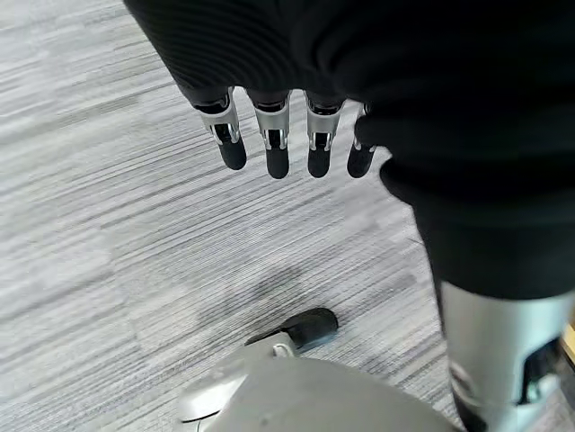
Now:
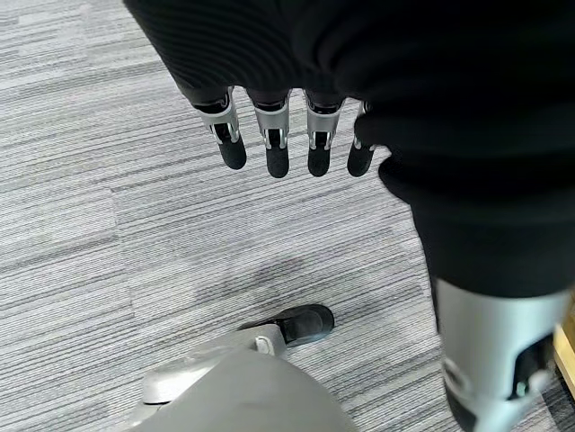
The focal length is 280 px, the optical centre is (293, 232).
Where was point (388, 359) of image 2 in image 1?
[394, 350]
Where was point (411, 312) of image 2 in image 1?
[409, 301]
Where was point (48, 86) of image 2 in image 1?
[18, 135]
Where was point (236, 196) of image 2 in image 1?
[225, 215]
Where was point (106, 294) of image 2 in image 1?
[109, 331]
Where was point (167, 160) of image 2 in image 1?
[152, 190]
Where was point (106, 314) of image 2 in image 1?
[111, 350]
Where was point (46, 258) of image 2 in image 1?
[43, 304]
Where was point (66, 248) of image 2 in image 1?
[61, 292]
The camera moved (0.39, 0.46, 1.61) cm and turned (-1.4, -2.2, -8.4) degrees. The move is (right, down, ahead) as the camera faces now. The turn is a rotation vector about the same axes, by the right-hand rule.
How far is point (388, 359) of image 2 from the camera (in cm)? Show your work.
Same point in image 1: (394, 350)
Lens distortion: small
Corrected for the turn = (394, 350) rotated by (1.4, 2.2, 8.4) degrees = (387, 358)
Disparity in x = 387 − 388 = -1 px, too small to triangulate
Depth ≈ 51.6 cm
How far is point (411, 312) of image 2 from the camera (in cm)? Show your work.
Same point in image 1: (409, 301)
Lens distortion: small
Corrected for the turn = (409, 301) rotated by (1.4, 2.2, 8.4) degrees = (410, 312)
Disparity in x = 410 − 411 = -1 px, too small to triangulate
Depth ≈ 54.3 cm
